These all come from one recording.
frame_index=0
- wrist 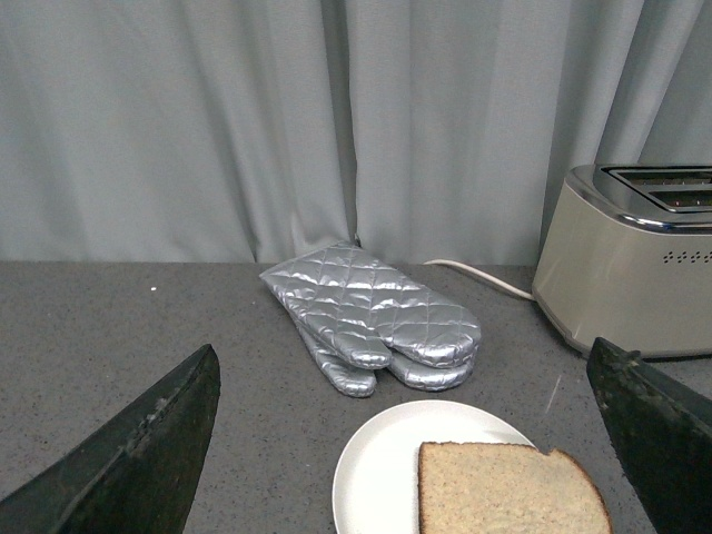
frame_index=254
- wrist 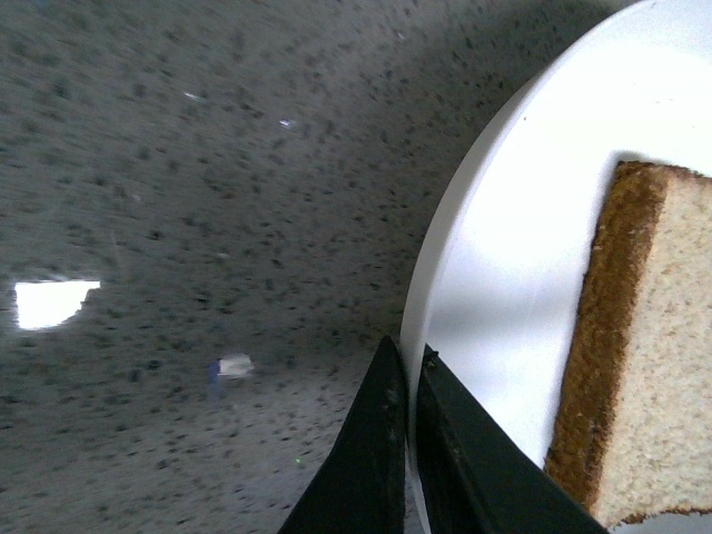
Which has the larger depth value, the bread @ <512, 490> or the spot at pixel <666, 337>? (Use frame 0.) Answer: the spot at pixel <666, 337>
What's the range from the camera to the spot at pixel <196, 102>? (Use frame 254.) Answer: about 4.0 inches
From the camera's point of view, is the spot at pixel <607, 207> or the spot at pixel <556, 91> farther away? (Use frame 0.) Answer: the spot at pixel <556, 91>
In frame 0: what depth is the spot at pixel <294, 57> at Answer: about 19.6 inches
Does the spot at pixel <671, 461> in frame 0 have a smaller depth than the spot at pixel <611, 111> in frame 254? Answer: yes
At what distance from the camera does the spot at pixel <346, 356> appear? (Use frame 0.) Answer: about 17.4 inches
